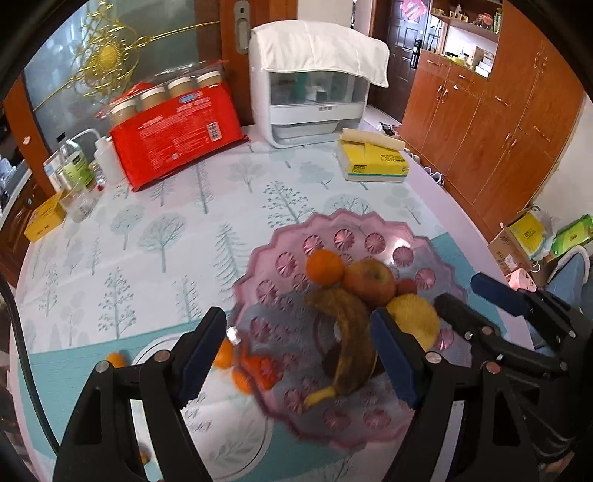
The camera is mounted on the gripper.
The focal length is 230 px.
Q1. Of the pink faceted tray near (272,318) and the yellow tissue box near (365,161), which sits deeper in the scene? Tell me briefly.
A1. Looks like the yellow tissue box.

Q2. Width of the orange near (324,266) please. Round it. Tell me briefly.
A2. Just about 0.05 metres.

